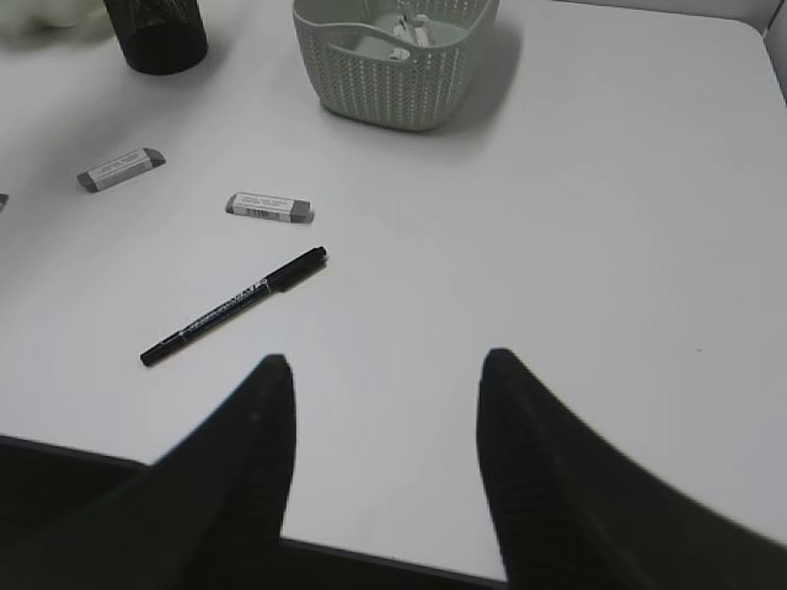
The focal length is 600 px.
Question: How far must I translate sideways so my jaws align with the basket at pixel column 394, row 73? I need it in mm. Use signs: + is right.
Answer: +10

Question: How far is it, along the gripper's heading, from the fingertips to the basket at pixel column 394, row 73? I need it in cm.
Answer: 38

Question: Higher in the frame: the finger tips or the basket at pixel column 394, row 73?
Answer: the basket at pixel column 394, row 73

